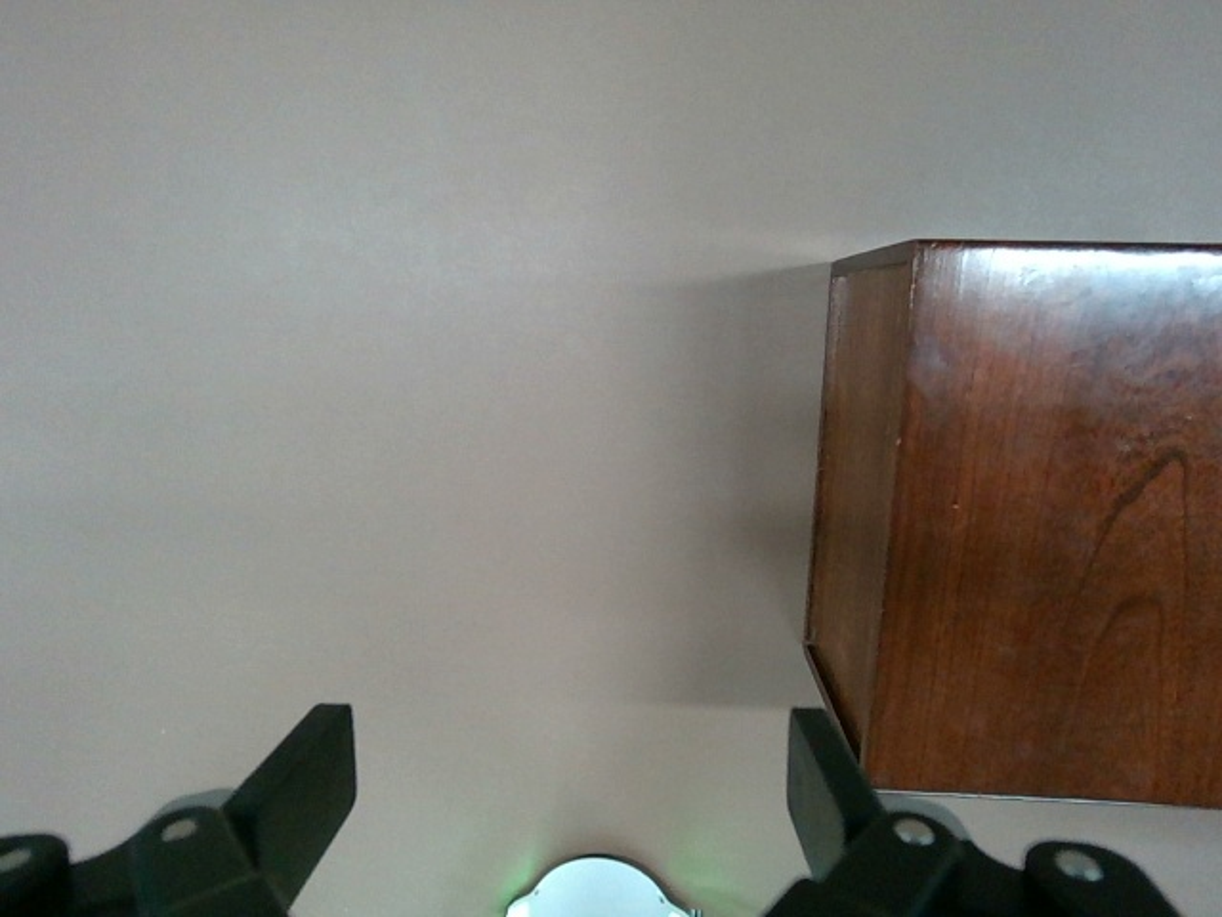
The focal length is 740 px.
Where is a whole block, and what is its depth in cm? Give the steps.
Location: (1016, 631)
Edges: (1014, 243), (1014, 793)
Size in pixels = 793 − 243 = 550 px
True size ≈ 34.1 cm
Depth = focal length × true size ÷ size in pixels = 740 × 34.1 ÷ 550 = 45.9 cm
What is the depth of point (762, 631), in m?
0.684
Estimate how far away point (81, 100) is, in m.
0.621
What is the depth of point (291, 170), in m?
0.624
